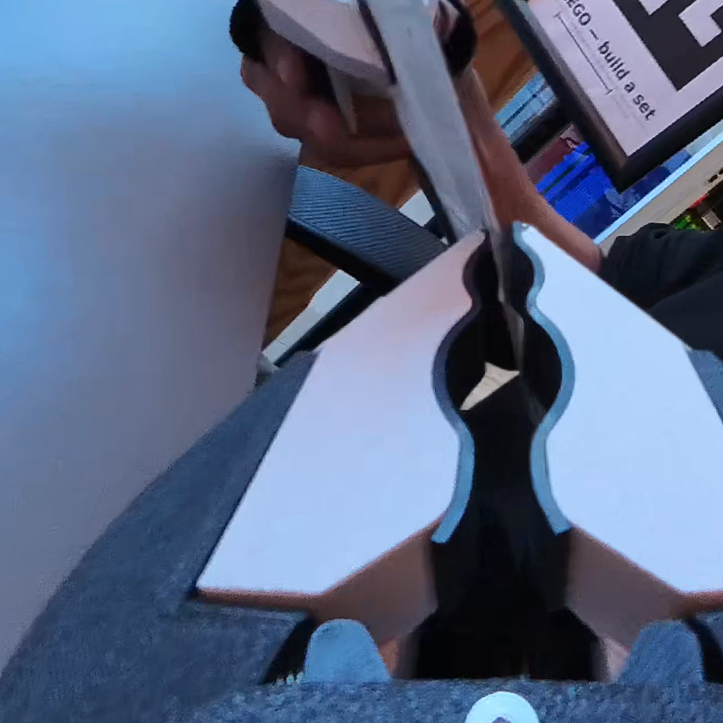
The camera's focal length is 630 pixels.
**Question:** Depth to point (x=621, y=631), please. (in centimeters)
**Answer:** I'd estimate 7.0 cm.

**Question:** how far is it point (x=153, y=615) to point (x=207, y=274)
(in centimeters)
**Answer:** roughly 17.8 cm

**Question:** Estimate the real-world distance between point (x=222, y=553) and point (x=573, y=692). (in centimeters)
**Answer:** Straight line: 4.0 cm.

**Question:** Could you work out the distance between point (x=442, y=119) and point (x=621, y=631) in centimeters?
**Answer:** Estimated: 10.5 cm.

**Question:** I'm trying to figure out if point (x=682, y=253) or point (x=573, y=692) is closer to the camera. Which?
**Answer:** Point (x=573, y=692), it seems.

